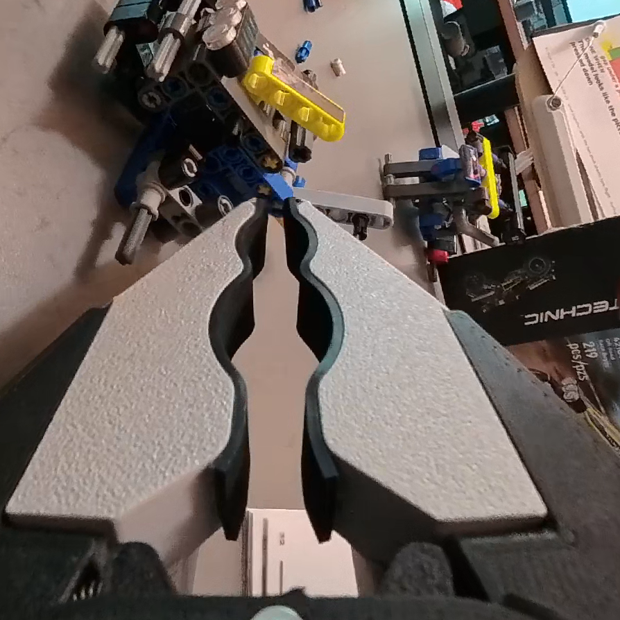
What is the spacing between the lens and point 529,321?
0.391 metres

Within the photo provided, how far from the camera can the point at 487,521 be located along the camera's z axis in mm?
68

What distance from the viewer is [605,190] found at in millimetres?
458

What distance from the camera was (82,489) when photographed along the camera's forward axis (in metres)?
0.067

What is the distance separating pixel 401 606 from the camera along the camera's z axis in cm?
5.6

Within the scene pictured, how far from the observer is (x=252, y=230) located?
0.384ft

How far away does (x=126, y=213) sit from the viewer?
150 mm

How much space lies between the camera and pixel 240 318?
0.341 ft

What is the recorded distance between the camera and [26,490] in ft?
0.219
